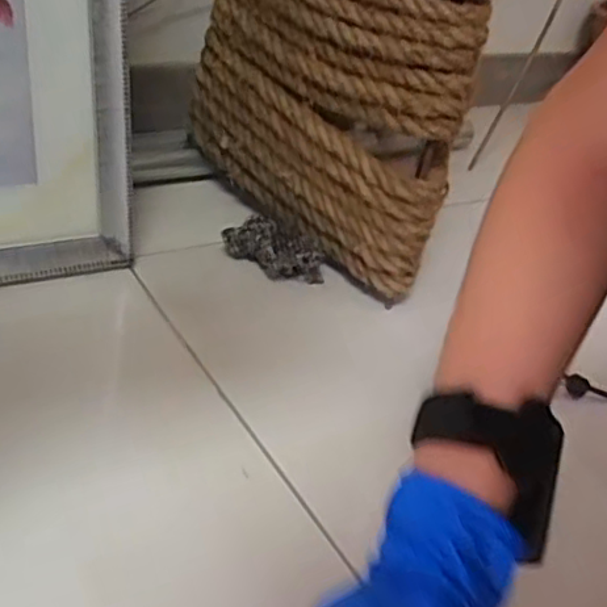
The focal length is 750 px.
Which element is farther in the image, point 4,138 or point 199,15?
point 199,15

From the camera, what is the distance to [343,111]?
0.663 meters

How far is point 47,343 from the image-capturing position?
0.594 metres

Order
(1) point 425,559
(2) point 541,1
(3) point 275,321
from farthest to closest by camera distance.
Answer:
(2) point 541,1 > (3) point 275,321 > (1) point 425,559

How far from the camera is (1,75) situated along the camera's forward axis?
22.58 inches

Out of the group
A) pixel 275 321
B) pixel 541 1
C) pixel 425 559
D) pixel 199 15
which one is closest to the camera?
pixel 425 559

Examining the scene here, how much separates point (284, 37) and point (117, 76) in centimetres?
16.9

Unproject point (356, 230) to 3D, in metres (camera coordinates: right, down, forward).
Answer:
(0.048, -0.067, 0.686)

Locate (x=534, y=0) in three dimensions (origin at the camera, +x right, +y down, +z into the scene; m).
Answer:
(0.361, -0.477, 1.182)

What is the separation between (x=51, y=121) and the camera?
0.763 metres

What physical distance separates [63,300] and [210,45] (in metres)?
0.320

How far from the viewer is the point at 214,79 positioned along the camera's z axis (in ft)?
2.513

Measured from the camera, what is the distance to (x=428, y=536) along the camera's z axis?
1.063 ft

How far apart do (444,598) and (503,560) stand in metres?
0.036

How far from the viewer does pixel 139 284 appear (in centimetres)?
67.6

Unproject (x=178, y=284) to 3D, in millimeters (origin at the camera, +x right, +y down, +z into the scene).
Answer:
(-116, -18, 687)

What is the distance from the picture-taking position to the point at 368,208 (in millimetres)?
670

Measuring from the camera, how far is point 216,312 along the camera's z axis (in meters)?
0.660

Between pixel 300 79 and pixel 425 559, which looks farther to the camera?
pixel 300 79

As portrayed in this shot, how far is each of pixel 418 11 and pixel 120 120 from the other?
0.265 meters

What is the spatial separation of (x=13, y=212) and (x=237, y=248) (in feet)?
0.677

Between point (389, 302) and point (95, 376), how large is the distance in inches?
10.68

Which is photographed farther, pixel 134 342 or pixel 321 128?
pixel 321 128
